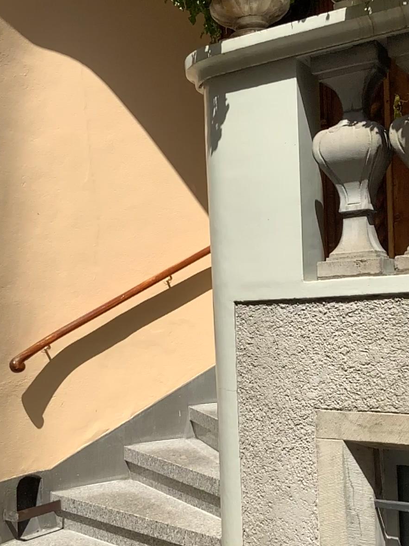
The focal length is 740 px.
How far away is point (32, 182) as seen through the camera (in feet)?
12.6

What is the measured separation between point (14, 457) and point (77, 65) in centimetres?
205

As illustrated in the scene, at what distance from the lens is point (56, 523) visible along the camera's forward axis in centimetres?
371

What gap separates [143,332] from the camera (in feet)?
13.4

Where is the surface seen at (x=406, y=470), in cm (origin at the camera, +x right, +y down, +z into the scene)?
(72, 70, 257)

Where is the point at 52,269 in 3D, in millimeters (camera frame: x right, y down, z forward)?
(-786, -14, 3882)

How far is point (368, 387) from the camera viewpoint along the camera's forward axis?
2.43m

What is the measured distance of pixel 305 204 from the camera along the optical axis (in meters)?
2.63

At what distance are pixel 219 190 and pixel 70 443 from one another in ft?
5.84

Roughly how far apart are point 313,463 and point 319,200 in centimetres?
92

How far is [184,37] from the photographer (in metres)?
4.36

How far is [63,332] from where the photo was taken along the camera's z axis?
153 inches

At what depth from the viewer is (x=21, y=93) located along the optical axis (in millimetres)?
3843

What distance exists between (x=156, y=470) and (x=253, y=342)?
1.11 m

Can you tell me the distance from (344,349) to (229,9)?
4.31 ft

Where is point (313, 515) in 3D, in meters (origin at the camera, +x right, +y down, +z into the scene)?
(0.38, 0.84, 2.51)

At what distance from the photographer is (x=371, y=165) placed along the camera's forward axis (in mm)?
2510

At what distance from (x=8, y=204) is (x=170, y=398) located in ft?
4.44
